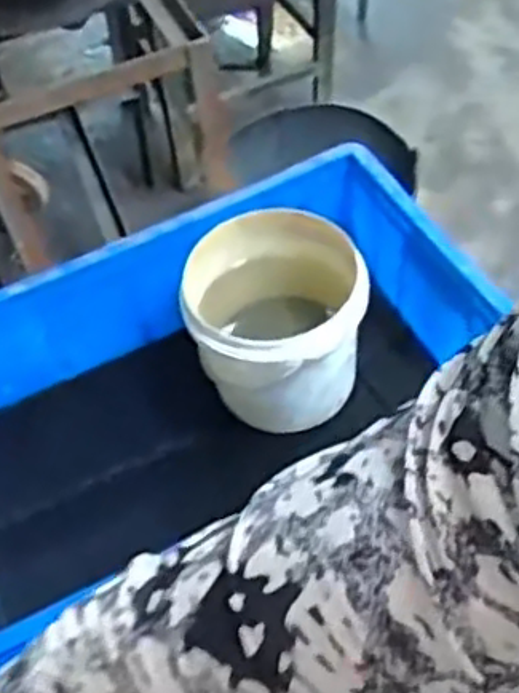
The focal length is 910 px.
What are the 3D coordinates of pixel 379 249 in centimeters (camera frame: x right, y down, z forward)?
(12.1, -9.8, 94.2)

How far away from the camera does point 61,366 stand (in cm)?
93.1

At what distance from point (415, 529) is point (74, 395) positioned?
0.756 m

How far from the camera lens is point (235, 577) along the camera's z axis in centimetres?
25.4

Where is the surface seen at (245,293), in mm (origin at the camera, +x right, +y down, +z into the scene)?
(-15, -53, 918)

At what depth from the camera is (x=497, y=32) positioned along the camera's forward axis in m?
2.530

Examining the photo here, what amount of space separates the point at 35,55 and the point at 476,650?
100.37 inches

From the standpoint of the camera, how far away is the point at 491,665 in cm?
22.1

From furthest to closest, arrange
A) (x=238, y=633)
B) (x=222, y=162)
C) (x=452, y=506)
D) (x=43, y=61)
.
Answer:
(x=43, y=61), (x=222, y=162), (x=238, y=633), (x=452, y=506)

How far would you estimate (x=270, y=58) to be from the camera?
2.640 meters

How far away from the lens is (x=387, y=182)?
87.6 centimetres

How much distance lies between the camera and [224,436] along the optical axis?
35.53 inches

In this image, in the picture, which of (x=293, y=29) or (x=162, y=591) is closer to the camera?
(x=162, y=591)

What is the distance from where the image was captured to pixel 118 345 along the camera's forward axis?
0.945 m

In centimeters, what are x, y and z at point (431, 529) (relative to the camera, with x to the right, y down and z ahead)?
(4.1, 4.4, 21.9)

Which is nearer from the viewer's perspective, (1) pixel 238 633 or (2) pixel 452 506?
(2) pixel 452 506

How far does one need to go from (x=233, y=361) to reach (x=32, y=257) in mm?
819

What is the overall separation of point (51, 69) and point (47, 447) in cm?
191.4

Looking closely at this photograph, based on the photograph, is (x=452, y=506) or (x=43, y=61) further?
(x=43, y=61)

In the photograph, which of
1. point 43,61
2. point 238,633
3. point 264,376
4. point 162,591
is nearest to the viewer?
point 238,633

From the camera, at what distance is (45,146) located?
1941mm

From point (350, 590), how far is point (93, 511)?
661 mm

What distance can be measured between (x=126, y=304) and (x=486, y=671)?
72.4 centimetres
